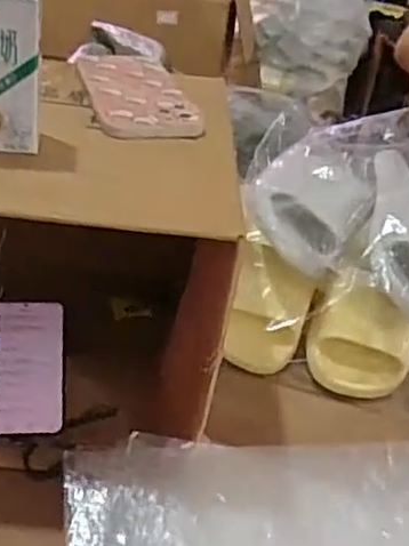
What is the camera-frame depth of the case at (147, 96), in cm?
63.1
